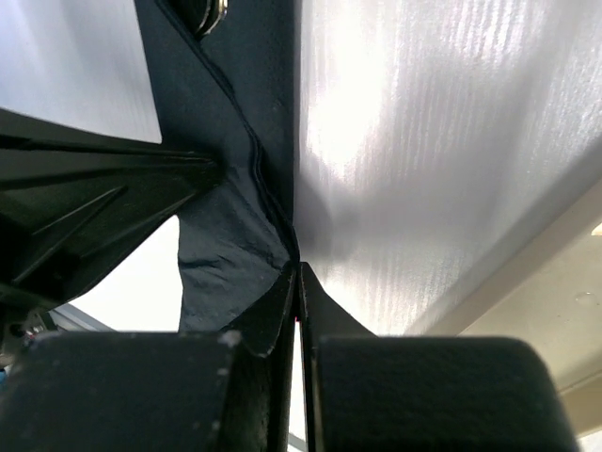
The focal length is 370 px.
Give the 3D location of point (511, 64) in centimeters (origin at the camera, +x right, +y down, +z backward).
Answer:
(5.5, -4.3, -9.7)

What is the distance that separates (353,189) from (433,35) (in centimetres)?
5.7

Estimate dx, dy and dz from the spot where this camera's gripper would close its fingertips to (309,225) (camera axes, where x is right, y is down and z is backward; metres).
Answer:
(0.006, -0.018, -0.010)

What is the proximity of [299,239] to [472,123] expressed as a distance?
0.086 m

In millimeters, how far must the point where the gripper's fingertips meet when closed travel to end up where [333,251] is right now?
20

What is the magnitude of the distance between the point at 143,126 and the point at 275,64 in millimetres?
91

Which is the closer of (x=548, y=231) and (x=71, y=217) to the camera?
(x=548, y=231)

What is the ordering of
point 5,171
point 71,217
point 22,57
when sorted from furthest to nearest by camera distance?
1. point 22,57
2. point 71,217
3. point 5,171

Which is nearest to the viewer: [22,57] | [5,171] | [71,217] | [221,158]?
[5,171]

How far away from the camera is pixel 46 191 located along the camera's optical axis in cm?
11.7

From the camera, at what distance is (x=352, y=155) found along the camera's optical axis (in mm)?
133

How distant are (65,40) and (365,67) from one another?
0.524 ft

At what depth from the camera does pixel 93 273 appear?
0.146 metres

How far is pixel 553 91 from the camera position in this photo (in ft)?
0.312

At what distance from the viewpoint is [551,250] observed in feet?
0.352

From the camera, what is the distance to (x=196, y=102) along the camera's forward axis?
14.6 centimetres

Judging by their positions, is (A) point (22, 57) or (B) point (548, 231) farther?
(A) point (22, 57)

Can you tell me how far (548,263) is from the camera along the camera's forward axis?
11.2 centimetres

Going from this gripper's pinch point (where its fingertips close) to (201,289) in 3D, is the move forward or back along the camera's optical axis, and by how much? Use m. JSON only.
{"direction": "forward", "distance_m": 0.037}

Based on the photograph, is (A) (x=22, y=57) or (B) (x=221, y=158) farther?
(A) (x=22, y=57)

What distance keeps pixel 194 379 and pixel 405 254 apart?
0.121 m

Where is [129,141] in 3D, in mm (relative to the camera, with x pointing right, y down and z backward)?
(-64, -31, -136)

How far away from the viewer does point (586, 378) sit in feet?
0.402

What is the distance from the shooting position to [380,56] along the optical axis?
0.112 metres

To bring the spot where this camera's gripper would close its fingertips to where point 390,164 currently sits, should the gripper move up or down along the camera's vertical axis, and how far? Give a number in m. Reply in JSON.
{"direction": "up", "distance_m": 0.039}

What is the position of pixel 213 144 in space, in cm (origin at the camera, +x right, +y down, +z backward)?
(-3.7, -3.3, -15.2)

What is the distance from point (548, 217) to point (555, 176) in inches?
0.52
